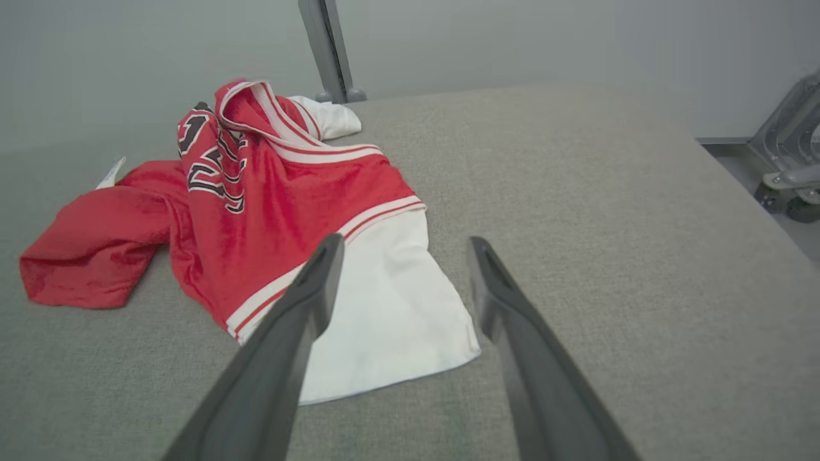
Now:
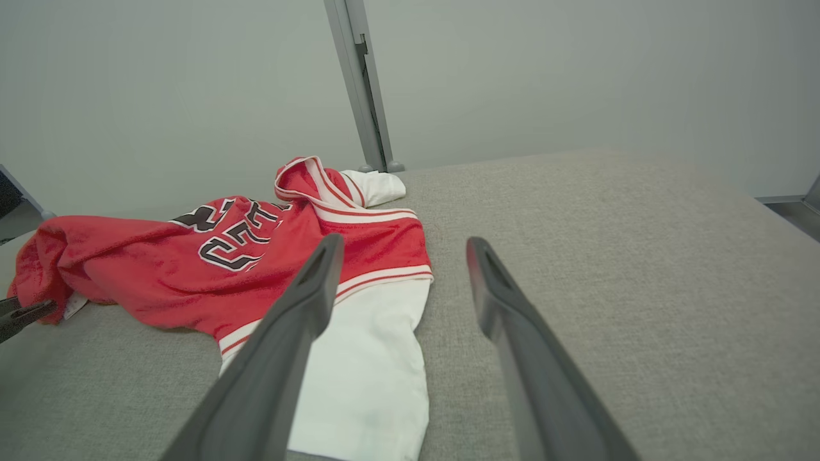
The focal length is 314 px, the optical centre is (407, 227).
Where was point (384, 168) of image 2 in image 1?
[344, 95]
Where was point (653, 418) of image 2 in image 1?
[563, 345]
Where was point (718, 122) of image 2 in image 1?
[686, 58]
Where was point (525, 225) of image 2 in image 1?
[475, 165]
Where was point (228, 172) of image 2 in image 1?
[170, 98]
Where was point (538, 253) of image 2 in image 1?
[483, 195]
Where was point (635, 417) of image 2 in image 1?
hidden
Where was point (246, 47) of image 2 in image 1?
out of view
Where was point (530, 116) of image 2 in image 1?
[500, 41]
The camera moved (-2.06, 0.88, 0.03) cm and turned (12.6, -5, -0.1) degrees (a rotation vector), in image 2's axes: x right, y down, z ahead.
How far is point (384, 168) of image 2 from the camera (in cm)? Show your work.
Match in image 1: (344, 95)
Lens distortion: small
With the camera's turn undone = (344, 95) rotated by (-12.6, 5, 0.1) degrees = (375, 172)
Disparity in x = 375 - 384 = -9 px, too small to triangulate
Depth by eye ~ 73.2 cm
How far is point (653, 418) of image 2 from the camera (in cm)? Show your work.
Match in image 1: (563, 345)
Lens distortion: too large to triangulate
Depth by eye ~ 15.6 cm
